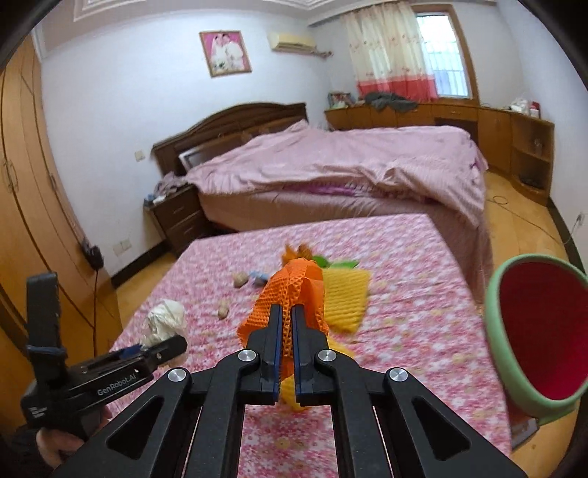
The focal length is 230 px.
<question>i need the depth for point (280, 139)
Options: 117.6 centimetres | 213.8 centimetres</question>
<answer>213.8 centimetres</answer>
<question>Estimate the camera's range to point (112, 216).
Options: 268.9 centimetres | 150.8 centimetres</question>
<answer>150.8 centimetres</answer>
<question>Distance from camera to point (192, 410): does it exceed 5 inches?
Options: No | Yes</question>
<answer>No</answer>
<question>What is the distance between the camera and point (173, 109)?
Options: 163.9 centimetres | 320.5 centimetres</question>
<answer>163.9 centimetres</answer>
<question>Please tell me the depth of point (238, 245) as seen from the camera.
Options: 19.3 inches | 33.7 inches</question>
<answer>19.3 inches</answer>
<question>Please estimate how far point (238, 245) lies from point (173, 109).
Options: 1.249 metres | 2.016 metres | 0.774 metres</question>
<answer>2.016 metres</answer>
